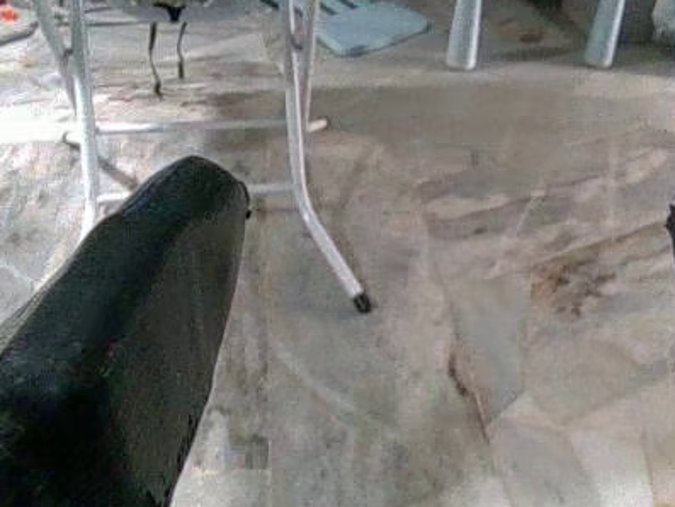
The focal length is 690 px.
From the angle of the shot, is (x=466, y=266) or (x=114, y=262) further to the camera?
(x=466, y=266)

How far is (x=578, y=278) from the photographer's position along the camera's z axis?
1260 mm

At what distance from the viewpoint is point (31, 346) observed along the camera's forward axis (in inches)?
2.50

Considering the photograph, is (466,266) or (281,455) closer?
(281,455)

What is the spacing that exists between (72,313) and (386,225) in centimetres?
130.2

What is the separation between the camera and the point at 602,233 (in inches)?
53.34

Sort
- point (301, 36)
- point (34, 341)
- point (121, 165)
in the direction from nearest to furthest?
point (34, 341) < point (301, 36) < point (121, 165)

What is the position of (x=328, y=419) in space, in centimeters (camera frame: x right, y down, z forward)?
(-1.1, 23.9, 103.9)

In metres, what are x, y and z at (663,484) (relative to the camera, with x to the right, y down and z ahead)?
(0.463, 0.327, 0.968)

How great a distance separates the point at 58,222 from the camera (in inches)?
52.90

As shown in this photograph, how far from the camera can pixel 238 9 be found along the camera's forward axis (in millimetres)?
1145

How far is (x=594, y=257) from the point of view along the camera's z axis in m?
1.30

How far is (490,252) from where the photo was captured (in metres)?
1.31

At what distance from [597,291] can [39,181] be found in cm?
110.9

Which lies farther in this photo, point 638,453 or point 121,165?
point 121,165

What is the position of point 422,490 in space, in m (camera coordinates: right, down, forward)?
(0.117, 0.319, 0.960)

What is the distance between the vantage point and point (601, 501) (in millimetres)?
949

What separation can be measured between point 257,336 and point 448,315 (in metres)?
0.32

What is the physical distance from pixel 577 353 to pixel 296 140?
1.953 ft

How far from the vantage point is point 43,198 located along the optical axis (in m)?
1.39

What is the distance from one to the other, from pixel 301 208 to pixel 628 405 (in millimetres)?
625

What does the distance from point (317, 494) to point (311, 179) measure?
0.69 metres

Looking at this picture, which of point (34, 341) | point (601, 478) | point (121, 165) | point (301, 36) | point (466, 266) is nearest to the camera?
point (34, 341)
